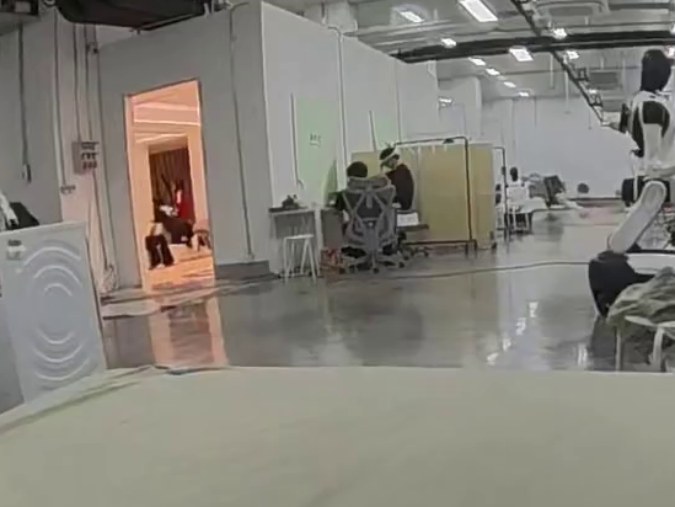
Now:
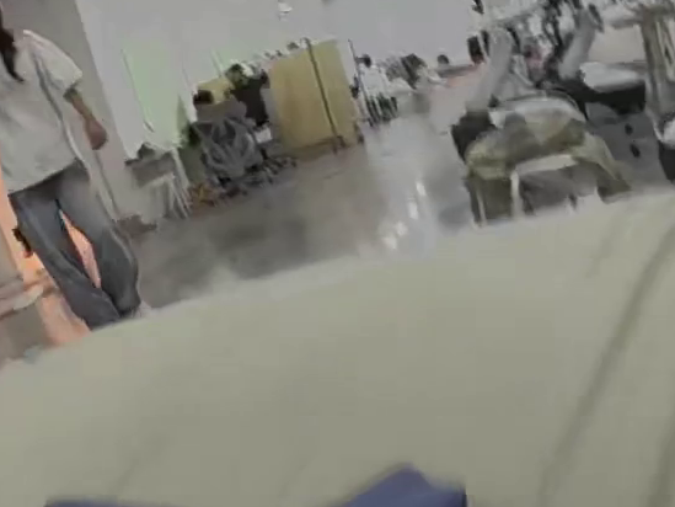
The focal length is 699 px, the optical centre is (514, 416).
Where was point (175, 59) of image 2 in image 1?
[337, 123]
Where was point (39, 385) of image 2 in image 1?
[178, 401]
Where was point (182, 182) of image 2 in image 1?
[317, 243]
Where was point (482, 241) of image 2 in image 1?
[630, 386]
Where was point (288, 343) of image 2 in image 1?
[450, 436]
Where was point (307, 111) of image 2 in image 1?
[450, 207]
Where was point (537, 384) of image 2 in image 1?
out of view
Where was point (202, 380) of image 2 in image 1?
[364, 447]
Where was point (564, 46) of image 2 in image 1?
out of view
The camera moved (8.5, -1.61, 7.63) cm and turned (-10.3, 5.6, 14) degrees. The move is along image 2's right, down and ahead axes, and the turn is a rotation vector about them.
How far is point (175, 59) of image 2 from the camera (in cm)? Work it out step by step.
Same point in image 1: (337, 123)
Lens distortion: too large to triangulate
Estimated depth ≈ 693.5 cm
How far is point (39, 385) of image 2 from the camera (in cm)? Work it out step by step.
Same point in image 1: (178, 401)
Lens distortion: too large to triangulate
Estimated depth ≈ 94.5 cm
